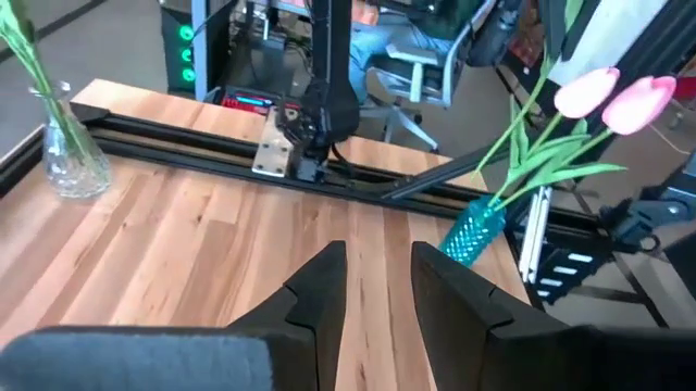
Operator: What is the remaining forward travel for the fingers to reach the pink artificial tulip at (581, 96)?
Robot: 21.1 cm
Operator: Would the jaws have to travel up or down in the wrist-cam image to be aimed directly at the pink artificial tulip at (581, 96)?
Robot: up
Operator: Give the lateral move that would center the gripper on the teal vase.
Robot: 15.7 cm to the right
